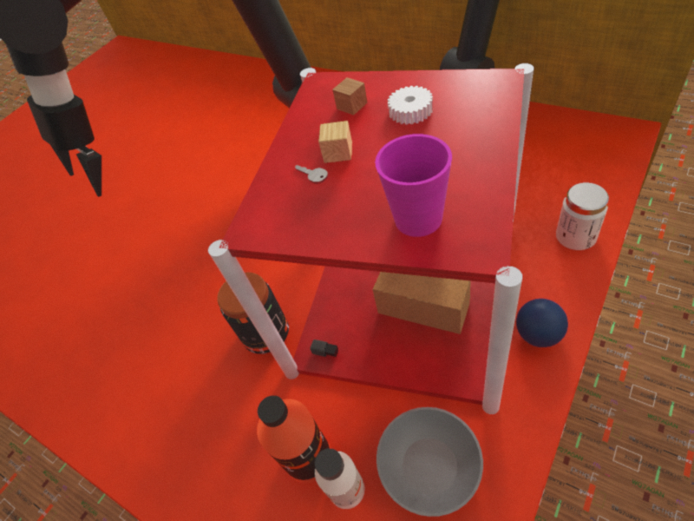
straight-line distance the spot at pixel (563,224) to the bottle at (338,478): 49.9 cm
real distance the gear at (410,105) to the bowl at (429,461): 43.5 cm
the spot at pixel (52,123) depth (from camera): 64.9 cm
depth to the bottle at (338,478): 53.4 cm
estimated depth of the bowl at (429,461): 61.7 cm
